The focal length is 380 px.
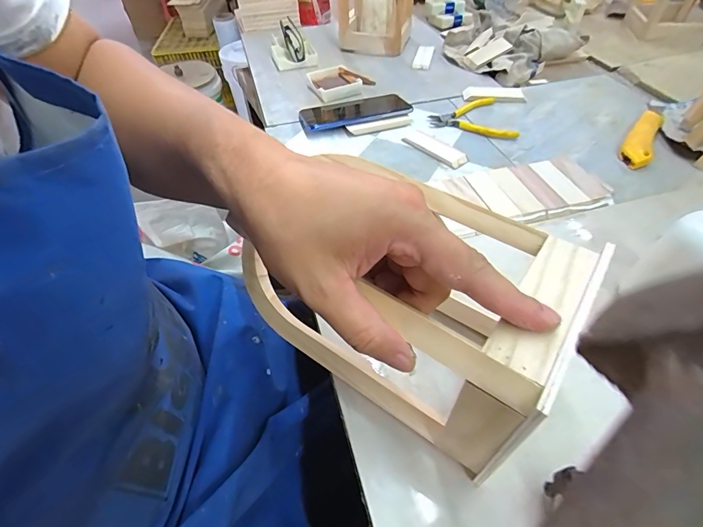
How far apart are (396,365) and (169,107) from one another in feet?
0.681

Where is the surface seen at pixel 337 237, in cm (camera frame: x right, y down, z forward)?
(-0.6, -1.2, 17.8)

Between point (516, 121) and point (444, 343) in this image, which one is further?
point (516, 121)

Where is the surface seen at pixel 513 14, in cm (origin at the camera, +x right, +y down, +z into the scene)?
(36.1, -55.5, 84.7)

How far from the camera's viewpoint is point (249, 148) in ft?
0.664

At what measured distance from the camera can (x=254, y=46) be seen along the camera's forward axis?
73.2 centimetres

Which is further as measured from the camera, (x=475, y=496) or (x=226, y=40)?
(x=226, y=40)

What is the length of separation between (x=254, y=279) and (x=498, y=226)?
0.200 metres

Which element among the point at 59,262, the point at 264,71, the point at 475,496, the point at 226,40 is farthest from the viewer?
the point at 226,40

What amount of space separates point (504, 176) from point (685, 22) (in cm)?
60.9

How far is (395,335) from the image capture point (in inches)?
7.56

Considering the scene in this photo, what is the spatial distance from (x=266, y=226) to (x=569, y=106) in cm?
60.8

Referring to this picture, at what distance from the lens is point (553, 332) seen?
0.179m

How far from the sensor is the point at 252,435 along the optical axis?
14.56 inches

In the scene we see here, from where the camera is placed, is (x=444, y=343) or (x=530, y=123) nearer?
(x=444, y=343)

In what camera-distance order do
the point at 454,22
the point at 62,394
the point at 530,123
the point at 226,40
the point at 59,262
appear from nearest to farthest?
the point at 59,262 < the point at 62,394 < the point at 530,123 < the point at 454,22 < the point at 226,40

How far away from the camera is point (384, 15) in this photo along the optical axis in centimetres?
69.5

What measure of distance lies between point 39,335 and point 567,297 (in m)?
0.239

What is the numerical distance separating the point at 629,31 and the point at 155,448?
1.017 metres

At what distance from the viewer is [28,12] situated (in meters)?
0.235

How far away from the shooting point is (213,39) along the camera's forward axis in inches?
73.84

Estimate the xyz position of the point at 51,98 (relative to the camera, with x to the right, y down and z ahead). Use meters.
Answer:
(-0.137, -0.075, 0.174)

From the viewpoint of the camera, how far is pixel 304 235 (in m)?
0.181
